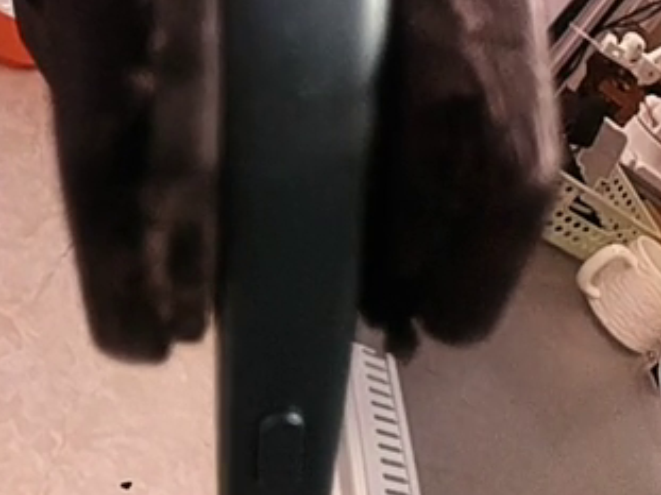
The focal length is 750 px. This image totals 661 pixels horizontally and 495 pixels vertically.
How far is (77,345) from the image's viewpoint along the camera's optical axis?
0.365 metres

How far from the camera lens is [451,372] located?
0.539m

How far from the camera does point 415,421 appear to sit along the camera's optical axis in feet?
1.564

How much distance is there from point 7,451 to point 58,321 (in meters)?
0.086

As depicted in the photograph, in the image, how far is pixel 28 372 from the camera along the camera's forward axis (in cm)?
33.6

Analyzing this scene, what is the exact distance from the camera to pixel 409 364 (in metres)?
0.516

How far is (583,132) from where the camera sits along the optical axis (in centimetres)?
88.4

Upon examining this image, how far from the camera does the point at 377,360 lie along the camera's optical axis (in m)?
0.498

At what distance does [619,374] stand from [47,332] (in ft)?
1.840

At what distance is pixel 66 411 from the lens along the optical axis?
0.334 metres

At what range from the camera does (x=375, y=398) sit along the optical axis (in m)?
0.469

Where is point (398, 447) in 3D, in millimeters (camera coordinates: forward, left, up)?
(450, -43, -122)

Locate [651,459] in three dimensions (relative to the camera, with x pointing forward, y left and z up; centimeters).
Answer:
(62.7, -29.5, -19.2)

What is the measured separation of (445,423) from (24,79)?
1.241 ft

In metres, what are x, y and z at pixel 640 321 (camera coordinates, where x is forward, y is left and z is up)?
(0.734, -0.322, -0.077)

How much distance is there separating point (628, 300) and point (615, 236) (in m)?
0.114
